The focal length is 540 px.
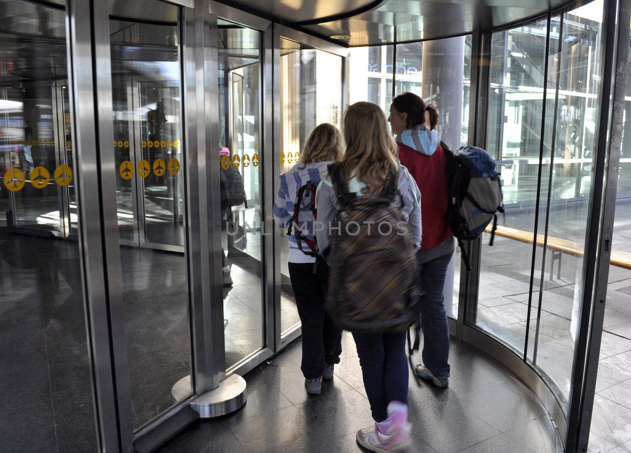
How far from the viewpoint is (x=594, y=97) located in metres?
2.75

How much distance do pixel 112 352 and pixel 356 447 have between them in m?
1.35

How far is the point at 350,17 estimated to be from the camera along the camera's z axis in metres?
3.65

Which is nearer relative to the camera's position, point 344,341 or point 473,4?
point 473,4

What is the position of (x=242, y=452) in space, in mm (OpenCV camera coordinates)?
(-379, 1176, 2811)

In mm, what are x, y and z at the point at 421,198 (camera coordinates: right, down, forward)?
(668, -177, 3398)

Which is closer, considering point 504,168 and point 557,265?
point 557,265

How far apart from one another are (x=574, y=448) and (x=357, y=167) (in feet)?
5.85

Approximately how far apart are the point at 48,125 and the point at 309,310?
68.9 inches

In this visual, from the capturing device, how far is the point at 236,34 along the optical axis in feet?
11.0

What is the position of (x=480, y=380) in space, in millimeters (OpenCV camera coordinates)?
(1122, 1043, 3654)

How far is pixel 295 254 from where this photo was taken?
123 inches

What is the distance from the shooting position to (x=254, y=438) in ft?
9.64

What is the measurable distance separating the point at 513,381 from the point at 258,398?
1711 mm

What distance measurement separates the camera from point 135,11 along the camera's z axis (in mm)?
2645

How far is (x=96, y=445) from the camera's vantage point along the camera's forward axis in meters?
2.64

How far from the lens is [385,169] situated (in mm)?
2520

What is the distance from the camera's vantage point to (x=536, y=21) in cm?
353

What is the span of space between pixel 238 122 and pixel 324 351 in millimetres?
1602

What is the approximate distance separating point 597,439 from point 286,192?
7.21 feet

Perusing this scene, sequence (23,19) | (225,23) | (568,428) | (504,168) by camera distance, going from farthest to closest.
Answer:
(504,168), (225,23), (568,428), (23,19)

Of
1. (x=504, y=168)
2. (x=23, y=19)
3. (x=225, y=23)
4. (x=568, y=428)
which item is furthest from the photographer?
(x=504, y=168)
